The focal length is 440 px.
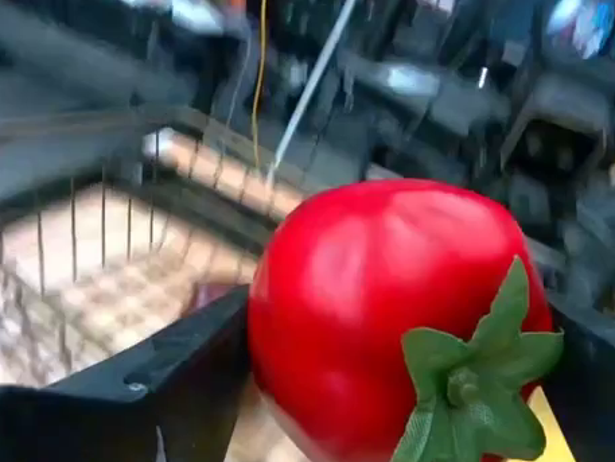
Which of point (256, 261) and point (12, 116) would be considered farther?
point (12, 116)

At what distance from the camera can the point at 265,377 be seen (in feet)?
0.298

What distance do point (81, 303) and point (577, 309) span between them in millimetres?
342

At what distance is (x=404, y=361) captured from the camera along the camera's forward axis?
77 millimetres

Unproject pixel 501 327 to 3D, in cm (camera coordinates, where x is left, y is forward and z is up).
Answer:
(-3.4, 7.3, -1.7)

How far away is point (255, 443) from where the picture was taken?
11.33 inches

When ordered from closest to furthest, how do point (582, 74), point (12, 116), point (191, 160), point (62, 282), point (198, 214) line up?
point (582, 74) < point (62, 282) < point (198, 214) < point (191, 160) < point (12, 116)

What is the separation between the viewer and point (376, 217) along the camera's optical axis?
83 mm

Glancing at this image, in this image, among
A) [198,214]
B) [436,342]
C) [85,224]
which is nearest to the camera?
[436,342]

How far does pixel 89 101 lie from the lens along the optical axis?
2.479 m

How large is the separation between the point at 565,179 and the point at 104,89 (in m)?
2.903

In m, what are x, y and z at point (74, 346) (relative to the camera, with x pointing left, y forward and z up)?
(0.157, 0.306, -0.078)

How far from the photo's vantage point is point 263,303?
91 millimetres

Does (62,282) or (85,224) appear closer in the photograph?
(62,282)

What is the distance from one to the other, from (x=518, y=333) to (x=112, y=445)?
6.4 cm

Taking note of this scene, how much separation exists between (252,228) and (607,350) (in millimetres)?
431

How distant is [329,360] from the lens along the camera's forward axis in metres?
0.081

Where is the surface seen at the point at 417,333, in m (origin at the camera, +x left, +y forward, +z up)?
(-0.018, 0.071, -0.017)

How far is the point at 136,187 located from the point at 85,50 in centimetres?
313.5

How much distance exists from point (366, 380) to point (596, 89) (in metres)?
0.247

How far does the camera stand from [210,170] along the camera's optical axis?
0.551 meters

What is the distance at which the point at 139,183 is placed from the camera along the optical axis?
1.563ft
